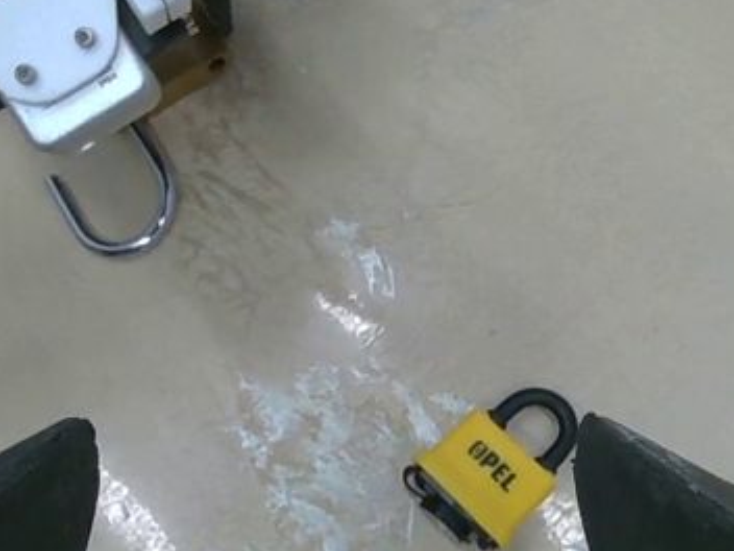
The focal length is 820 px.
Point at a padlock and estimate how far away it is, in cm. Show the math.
Pixel: (476, 481)
Edges: (442, 522), (564, 399)
Span in pixels = √((564 − 442)² + (522 − 399)²) = 173 px
Real span ≈ 7.0 cm
Depth = focal length × real span / span in pixels = 820 × 7.0 / 173 = 33.2 cm
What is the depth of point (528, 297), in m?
0.353
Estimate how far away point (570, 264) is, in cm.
35.3
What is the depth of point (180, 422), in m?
0.364
